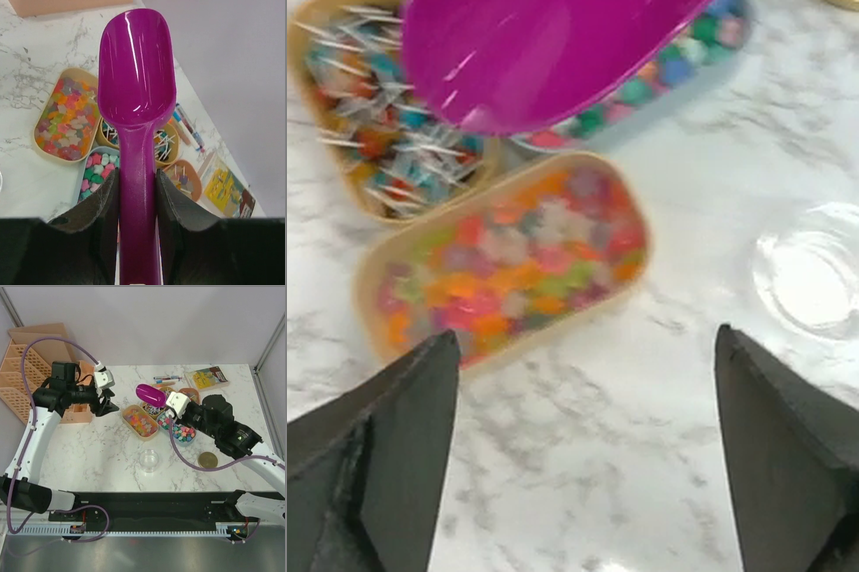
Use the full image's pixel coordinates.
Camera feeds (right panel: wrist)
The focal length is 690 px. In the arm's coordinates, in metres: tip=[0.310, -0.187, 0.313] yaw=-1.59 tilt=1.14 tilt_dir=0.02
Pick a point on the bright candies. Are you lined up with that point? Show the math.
Bright candies: pixel (513, 260)
Spot straight below the gripper: (641, 409)
Error right in the image: about -0.080 m
Error up in the image: about 0.095 m
Image right, in the arm's axes = (cos(yaw), sin(yaw)) = (cos(-1.59), sin(-1.59)) = (-0.019, -1.000)
Image up, in the arm's axes = (-sin(yaw), cos(yaw)) = (1.000, -0.019)
Move = error right * image right + error up * image up = -0.080 * (-0.019, -1.000) + 0.095 * (1.000, -0.019) = (0.097, 0.078) m
New position = tip + move = (0.310, -0.187) + (0.097, 0.078) = (0.407, -0.109) m
Length of the move = sqrt(0.097^2 + 0.078^2) = 0.124 m
Lined up (within 0.02 m)? 0.124 >= 0.02, so no
